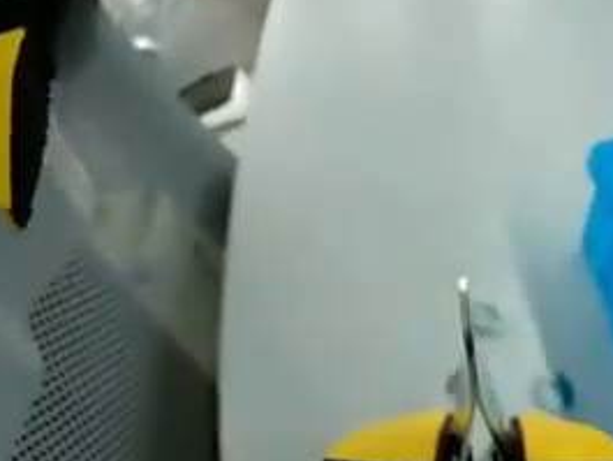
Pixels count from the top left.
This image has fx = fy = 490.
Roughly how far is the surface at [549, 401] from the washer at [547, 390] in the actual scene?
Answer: 0.005 m
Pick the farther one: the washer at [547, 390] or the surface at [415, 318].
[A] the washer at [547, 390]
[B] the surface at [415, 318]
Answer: [B] the surface at [415, 318]
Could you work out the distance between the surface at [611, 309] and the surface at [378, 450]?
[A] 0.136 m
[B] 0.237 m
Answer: [A] 0.136 m
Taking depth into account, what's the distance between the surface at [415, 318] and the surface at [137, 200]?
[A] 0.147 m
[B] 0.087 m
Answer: [A] 0.147 m
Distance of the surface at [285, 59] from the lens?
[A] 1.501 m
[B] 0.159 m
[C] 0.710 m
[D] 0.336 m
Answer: [D] 0.336 m
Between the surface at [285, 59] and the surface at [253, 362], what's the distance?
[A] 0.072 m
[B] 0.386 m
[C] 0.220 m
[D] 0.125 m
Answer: [C] 0.220 m
